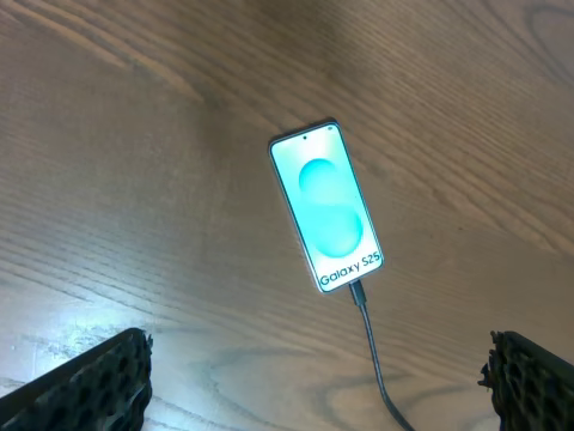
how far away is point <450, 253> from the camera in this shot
I'd say 40.3 cm.

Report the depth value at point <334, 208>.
Point <334, 208> sits about 35.7 cm away.

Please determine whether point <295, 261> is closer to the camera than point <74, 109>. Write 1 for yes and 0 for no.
0

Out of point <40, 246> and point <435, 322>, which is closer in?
Point <40, 246>, I think.

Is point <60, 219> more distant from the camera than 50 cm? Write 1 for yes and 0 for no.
0

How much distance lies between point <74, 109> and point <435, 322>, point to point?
Just about 38.5 cm.

